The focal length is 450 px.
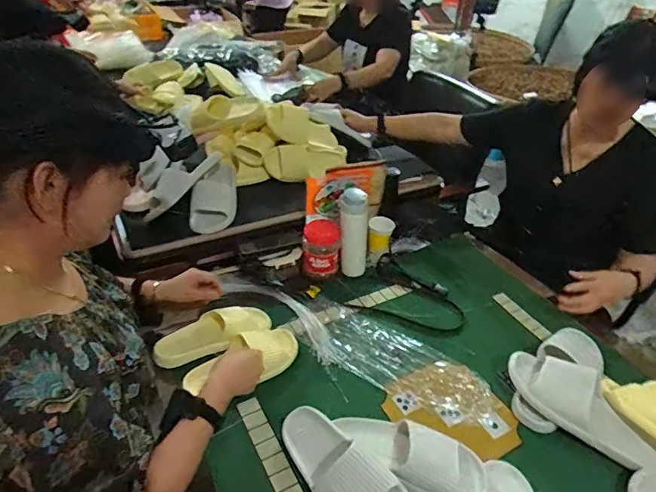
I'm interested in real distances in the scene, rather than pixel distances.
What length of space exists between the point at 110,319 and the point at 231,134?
743 mm

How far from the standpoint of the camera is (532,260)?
4.471ft

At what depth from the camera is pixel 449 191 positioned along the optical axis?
1454mm

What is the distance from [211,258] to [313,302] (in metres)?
0.266

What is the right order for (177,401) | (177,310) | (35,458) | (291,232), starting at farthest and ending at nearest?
(291,232) > (177,310) > (177,401) > (35,458)

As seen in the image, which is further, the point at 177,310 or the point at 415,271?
the point at 415,271

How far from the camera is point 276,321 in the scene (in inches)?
38.63

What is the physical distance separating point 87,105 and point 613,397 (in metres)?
0.952

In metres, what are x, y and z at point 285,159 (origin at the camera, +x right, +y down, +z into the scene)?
(-0.114, -0.232, 1.216)

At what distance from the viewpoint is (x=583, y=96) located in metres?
1.111

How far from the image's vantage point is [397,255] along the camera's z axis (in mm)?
1183

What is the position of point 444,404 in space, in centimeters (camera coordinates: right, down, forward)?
(21.4, 29.3, 84.0)

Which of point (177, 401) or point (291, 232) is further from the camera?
point (291, 232)

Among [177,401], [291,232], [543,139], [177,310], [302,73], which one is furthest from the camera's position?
[302,73]

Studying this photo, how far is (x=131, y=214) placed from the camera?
3.507 feet

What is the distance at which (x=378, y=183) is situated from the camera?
3.791 feet

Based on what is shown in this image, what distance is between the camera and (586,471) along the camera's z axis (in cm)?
74.5

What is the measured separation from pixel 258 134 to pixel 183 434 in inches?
34.82

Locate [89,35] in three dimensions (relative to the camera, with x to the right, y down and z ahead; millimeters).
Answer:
(-972, -857, 1847)

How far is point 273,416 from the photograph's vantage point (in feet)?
2.672

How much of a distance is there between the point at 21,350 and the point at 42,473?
0.491 ft

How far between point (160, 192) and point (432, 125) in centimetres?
82.2

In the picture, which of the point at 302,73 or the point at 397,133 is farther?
the point at 302,73
